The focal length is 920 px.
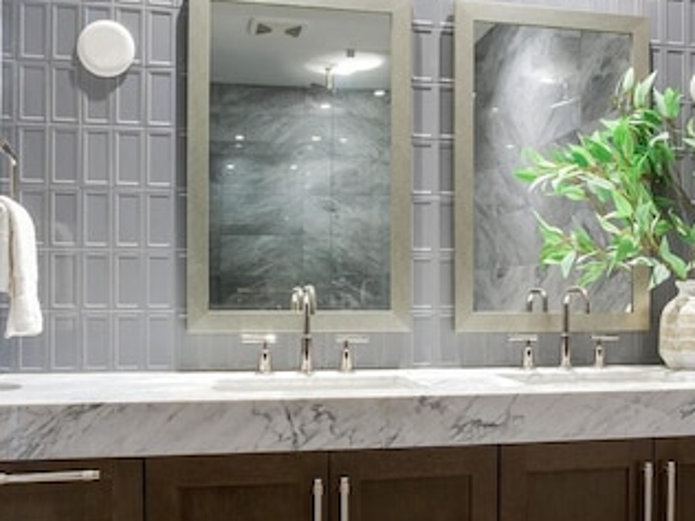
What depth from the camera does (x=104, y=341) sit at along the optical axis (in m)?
2.58

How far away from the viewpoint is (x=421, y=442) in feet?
6.64

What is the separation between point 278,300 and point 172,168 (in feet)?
1.53

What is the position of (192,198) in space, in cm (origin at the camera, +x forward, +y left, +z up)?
(260, 42, 17)

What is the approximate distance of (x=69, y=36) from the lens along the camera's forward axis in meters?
2.60

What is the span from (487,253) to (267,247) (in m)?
0.65

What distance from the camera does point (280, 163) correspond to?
263 cm

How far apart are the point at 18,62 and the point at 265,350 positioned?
101cm

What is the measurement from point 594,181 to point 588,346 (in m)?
0.51

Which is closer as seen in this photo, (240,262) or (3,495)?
(3,495)

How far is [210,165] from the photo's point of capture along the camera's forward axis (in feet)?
8.56

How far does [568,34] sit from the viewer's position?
281 centimetres

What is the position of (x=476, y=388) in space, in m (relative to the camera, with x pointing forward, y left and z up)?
(2.16, -0.31, -0.30)

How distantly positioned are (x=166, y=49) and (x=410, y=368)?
44.8 inches

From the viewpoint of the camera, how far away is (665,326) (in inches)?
106

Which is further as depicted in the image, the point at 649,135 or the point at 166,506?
the point at 649,135

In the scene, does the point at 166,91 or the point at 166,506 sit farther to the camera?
the point at 166,91

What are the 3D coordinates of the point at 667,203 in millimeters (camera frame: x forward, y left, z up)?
(2781, -996, 178)

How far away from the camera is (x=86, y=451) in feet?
6.36

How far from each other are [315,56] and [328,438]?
3.87 ft

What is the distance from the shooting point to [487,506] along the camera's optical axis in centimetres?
206
